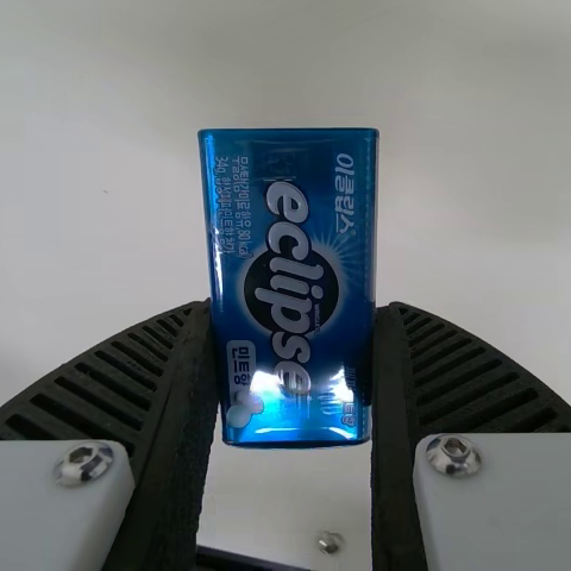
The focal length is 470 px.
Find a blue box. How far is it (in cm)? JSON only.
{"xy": [288, 193], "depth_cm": 9.8}
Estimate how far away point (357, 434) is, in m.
0.110
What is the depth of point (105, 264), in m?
0.232
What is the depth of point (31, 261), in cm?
23.3
